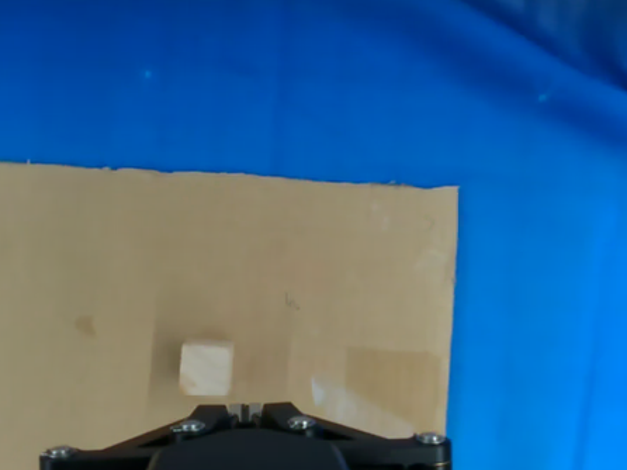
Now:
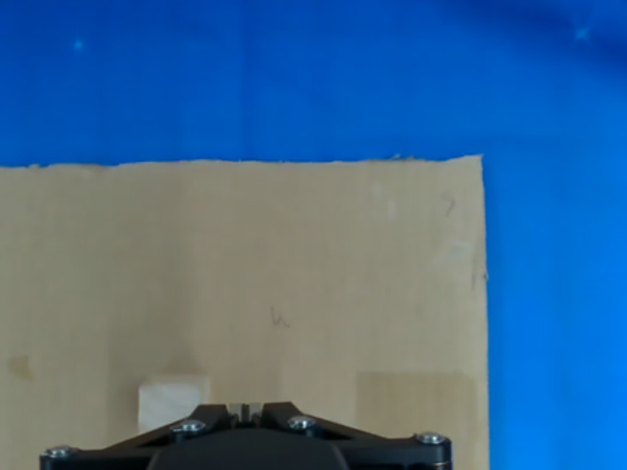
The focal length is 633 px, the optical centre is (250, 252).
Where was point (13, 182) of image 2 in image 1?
[88, 179]
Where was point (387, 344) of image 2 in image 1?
[374, 327]
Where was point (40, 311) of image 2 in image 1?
[103, 283]
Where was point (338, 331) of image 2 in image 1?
[336, 314]
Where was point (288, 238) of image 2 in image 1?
[303, 239]
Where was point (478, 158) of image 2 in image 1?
[456, 188]
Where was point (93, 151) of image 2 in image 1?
[153, 159]
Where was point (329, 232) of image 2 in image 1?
[335, 237]
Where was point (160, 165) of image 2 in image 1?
[206, 174]
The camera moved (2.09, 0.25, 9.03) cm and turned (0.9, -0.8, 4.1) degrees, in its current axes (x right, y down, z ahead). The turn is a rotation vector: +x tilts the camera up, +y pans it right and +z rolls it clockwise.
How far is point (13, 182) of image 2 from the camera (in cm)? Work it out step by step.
Same point in image 1: (88, 179)
Lens distortion: small
Without the rotation = (88, 179) rotated by (-0.9, 0.8, -4.1) degrees = (93, 201)
Disparity in x = 93 - 13 = 80 px
Pixels from centre = 93 - 250 = -157 px
Depth = (focal length * move right - pixels from centre * move ahead) / disparity = (633 * 2.09 - (-157) * 9.03) / 80 = (1322.97 - (-1417.71)) / 80 = 2740.68 / 80 = 34.3 cm
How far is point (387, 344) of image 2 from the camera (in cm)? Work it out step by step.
Same point in image 1: (374, 327)
Lens distortion: small
Without the rotation = (374, 327) rotated by (-0.9, 0.8, -4.1) degrees = (389, 328)
Disparity in y = 328 - 344 = -16 px
Pixels from centre = 328 - 252 = 76 px
Depth = (focal length * move down - pixels from centre * move ahead) / disparity = (633 * 0.25 - 76 * 9.03) / (-16) = (158.25 - 686.28) / (-16) = -528.03 / (-16) = 33.0 cm
